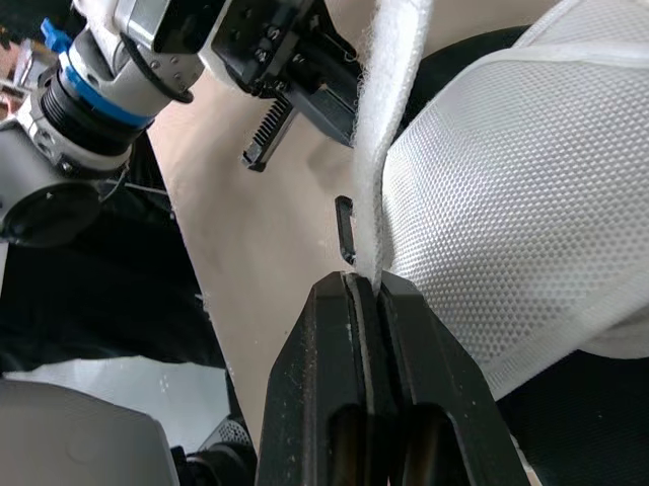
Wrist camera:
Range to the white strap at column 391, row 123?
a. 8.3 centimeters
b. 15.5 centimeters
a
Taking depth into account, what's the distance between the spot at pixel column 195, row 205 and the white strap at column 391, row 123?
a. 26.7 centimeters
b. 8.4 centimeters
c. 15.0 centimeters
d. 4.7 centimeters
a
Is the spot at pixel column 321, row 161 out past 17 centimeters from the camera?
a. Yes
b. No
a
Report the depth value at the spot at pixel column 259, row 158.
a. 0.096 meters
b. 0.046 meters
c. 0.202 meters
c
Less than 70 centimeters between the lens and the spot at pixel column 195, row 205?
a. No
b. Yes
b
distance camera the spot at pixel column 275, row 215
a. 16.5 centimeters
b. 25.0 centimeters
b
